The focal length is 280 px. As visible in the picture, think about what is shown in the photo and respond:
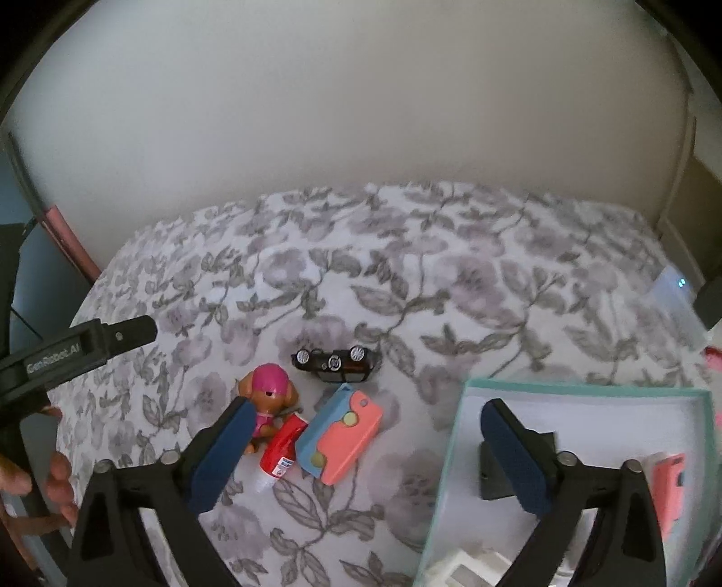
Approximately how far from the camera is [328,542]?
0.154m

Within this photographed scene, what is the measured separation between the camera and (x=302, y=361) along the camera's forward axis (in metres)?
0.214

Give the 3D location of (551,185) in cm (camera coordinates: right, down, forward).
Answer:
(30.9, -22.0, 34.8)

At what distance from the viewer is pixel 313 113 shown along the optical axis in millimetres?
357

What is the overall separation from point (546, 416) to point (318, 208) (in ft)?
1.273

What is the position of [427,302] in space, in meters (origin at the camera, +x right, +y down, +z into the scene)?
(0.058, -0.015, 0.258)

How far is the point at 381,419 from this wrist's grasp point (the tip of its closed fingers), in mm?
87

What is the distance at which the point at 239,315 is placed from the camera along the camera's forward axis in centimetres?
29.8

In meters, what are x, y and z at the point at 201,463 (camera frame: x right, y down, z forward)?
(-0.049, 0.043, 0.064)

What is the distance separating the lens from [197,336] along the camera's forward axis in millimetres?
294

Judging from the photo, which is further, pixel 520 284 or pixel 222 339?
pixel 222 339

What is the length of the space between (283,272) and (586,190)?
502 millimetres

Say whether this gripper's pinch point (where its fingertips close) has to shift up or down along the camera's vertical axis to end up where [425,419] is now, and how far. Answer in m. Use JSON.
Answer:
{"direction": "down", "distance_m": 0.040}

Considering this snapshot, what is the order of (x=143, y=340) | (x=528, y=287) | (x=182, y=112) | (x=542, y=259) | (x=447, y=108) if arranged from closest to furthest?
(x=143, y=340) → (x=528, y=287) → (x=542, y=259) → (x=447, y=108) → (x=182, y=112)

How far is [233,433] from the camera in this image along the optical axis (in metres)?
0.086

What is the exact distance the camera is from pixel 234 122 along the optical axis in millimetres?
379

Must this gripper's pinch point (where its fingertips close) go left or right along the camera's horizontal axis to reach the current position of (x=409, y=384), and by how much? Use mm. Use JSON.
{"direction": "right", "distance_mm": 34}

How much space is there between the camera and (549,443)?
14.0 centimetres

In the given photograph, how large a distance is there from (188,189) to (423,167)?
531 millimetres

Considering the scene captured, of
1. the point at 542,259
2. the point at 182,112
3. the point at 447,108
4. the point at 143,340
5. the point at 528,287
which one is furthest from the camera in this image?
the point at 182,112

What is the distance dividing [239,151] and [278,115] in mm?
117

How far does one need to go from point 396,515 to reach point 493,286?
21.9 centimetres

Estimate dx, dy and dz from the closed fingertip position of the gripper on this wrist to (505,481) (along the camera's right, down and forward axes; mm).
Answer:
(83, 62, 3)

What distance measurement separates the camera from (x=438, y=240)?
30.2cm

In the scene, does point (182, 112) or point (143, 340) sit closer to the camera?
point (143, 340)

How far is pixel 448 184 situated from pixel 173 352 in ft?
1.464

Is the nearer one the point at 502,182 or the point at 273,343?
the point at 273,343
